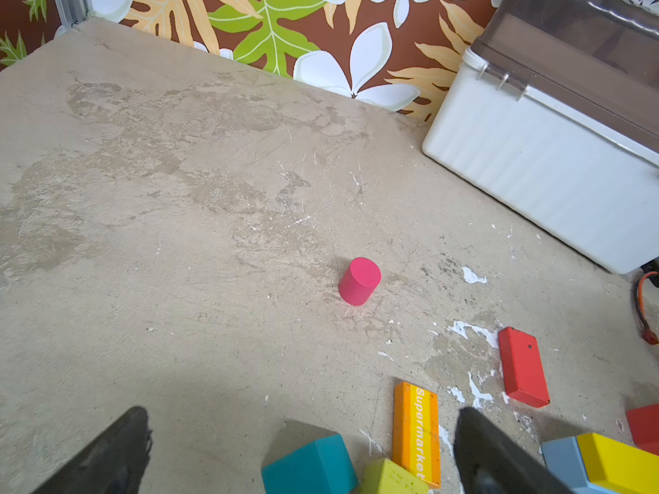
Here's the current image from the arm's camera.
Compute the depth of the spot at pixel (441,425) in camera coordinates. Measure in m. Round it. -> ~0.25 m.
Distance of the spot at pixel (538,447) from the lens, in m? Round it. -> ~0.26 m.
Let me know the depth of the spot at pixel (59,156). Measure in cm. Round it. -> ~28 cm.
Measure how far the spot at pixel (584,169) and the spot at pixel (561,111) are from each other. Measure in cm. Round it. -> ~7 cm.
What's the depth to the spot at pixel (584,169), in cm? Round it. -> ~40 cm.
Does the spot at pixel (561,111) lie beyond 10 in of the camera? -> Yes.
